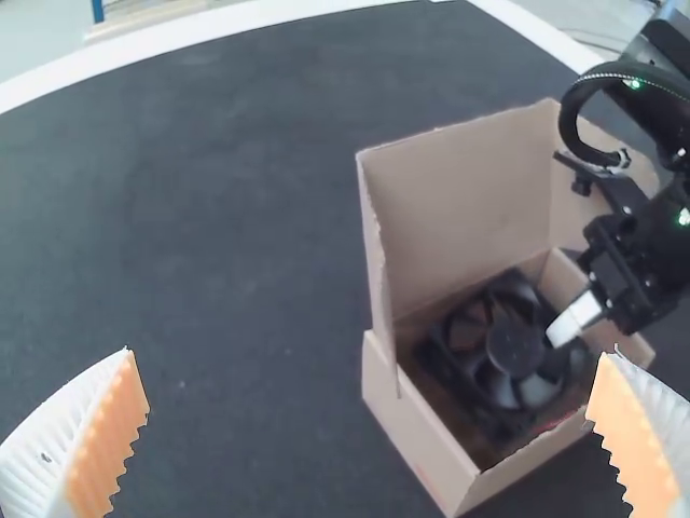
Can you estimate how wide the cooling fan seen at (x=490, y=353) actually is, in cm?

Best guess: 9.3cm.

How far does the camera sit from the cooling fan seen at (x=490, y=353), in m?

About 0.377m.

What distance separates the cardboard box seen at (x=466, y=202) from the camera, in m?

That's 0.388m.

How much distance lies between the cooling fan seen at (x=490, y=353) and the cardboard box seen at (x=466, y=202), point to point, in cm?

Straight line: 10.0cm.

